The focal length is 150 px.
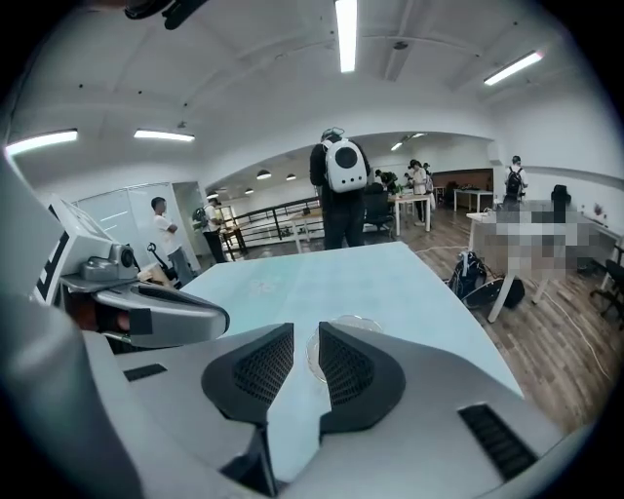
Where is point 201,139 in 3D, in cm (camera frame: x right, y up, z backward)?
(-264.1, 264.6, -256.0)

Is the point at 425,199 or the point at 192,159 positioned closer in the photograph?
the point at 425,199

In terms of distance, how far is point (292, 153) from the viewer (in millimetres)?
2785

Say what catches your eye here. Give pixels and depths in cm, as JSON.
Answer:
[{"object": "person", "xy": [341, 220], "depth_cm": 127.3}]

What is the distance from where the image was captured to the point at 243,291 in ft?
1.79

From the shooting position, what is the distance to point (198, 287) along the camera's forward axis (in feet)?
2.14

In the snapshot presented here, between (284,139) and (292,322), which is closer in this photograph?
(292,322)

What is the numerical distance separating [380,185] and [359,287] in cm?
278.0

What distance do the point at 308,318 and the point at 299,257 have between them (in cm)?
40.7

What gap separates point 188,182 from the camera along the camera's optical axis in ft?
8.93

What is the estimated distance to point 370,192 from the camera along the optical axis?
2624mm

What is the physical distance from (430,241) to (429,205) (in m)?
0.77

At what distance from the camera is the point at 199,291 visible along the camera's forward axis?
1.958 ft

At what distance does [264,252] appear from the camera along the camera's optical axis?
318.8cm

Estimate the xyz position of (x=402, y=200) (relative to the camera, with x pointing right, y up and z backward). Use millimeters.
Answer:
(1612, 875, -2298)

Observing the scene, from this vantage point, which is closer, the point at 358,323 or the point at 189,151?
the point at 358,323

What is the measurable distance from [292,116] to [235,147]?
4.631 feet

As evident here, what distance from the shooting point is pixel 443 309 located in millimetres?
273
